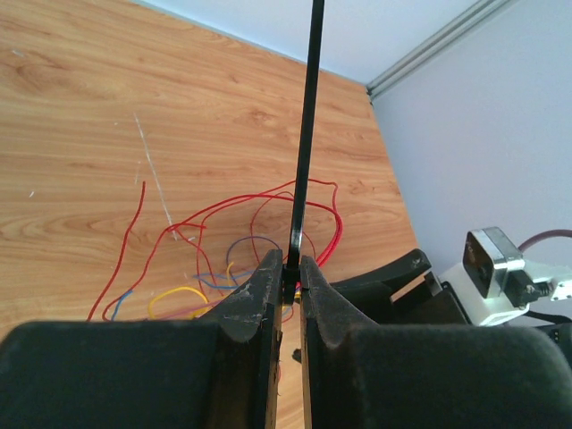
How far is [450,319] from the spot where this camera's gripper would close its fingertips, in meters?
0.18

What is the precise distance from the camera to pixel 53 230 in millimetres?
335

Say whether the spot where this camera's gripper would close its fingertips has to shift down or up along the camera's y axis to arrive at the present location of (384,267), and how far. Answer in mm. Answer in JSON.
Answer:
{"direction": "down", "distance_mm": 27}

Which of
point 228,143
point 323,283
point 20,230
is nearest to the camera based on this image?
point 323,283

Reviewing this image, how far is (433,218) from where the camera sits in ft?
2.65

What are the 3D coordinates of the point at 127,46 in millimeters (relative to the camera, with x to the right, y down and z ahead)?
(-218, -228, 459)

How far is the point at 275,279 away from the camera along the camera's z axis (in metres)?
0.11

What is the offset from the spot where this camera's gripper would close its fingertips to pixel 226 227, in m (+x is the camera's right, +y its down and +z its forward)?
(-0.085, -0.005, 0.314)

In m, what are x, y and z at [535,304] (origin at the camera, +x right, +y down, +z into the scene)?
(0.469, 0.166, 0.662)

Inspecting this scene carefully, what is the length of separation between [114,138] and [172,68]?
0.508ft

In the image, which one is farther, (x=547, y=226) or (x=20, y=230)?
(x=547, y=226)

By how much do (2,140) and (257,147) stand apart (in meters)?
0.32

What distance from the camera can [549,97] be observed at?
2.099 ft

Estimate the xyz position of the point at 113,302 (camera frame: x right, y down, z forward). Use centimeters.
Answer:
(-17.9, 8.5, 34.8)

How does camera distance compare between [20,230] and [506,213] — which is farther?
[506,213]

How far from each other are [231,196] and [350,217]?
0.25 m

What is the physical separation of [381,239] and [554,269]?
439 mm

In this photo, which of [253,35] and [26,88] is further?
[253,35]

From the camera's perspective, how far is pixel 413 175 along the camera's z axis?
2.766ft

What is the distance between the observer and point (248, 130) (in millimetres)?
550

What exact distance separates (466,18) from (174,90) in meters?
0.63

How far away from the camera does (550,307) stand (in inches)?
25.36

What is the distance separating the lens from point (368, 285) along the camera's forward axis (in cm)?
30.7

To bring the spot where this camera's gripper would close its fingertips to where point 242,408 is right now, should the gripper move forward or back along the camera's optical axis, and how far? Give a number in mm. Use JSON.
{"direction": "back", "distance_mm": 101}

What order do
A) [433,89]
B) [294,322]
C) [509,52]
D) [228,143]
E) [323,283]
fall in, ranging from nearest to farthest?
[294,322], [323,283], [228,143], [509,52], [433,89]

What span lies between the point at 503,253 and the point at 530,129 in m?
0.55

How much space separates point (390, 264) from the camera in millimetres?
319
